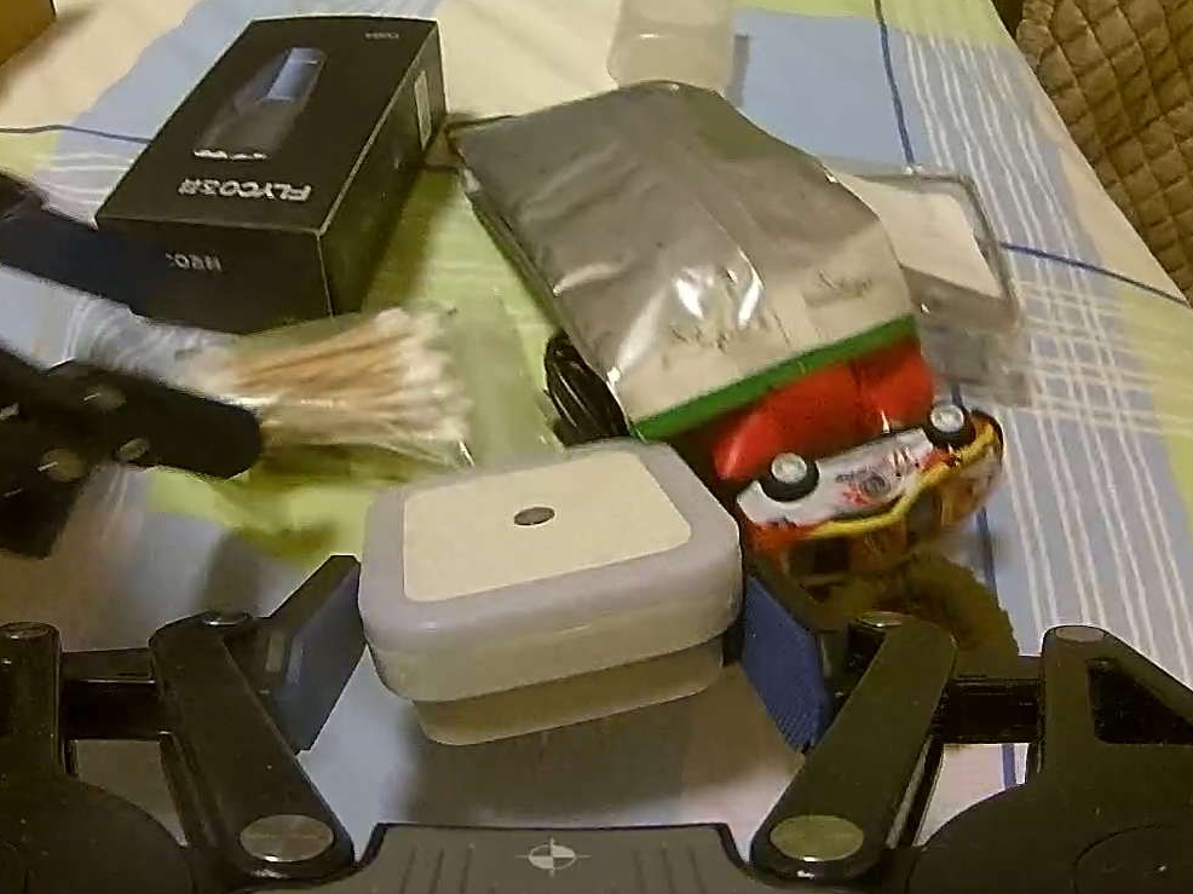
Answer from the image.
> If the camera's near clipping plane were pushed steadily outward, which of the toy car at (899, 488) or the white lid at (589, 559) would get clipped first?
the white lid
> Would a coin placed midway between the white lid and the toy car be on the right of the toy car in the photo?
no
> Which way should the wrist camera pan, left or right, to bring the toy car to the middle of the image?
right
> Is the sign of range_to(the white lid) minus range_to(the toy car) negative or positive?
negative
